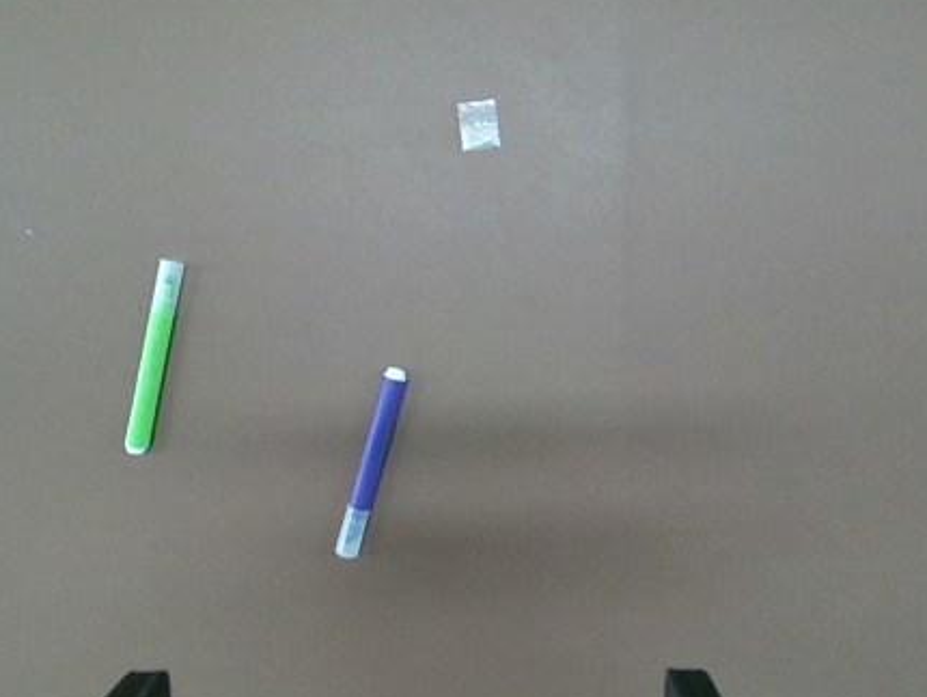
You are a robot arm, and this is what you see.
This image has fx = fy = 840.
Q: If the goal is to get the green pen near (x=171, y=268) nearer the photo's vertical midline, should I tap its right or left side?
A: left
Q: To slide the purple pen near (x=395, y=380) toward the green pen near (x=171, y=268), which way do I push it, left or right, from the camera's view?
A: left
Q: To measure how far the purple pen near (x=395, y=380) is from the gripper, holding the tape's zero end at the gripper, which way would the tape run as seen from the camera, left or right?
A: left
